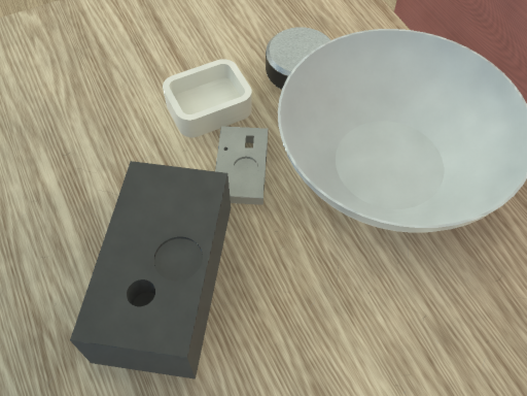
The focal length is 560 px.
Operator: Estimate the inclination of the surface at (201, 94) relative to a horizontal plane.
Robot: 0 degrees
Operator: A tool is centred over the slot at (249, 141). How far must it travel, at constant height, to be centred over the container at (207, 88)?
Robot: 3.1 in
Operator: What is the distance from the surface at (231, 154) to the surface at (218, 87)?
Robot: 4.1 in
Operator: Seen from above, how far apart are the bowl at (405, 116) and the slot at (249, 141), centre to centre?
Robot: 6.1 in
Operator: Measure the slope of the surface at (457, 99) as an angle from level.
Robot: 48 degrees
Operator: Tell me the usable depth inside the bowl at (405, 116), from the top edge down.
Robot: 3.0 in
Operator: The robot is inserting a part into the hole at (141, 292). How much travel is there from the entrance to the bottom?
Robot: 1.1 in
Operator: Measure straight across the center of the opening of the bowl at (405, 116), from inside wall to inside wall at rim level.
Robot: 9.6 in
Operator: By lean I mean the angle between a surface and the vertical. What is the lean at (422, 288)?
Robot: 90 degrees
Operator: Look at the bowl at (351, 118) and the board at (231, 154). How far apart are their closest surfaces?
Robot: 1.7 in
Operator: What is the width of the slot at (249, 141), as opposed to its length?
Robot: 0.4 in
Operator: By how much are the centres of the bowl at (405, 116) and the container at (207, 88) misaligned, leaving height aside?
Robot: 8.6 in
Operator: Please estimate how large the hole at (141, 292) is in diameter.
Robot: 0.9 in
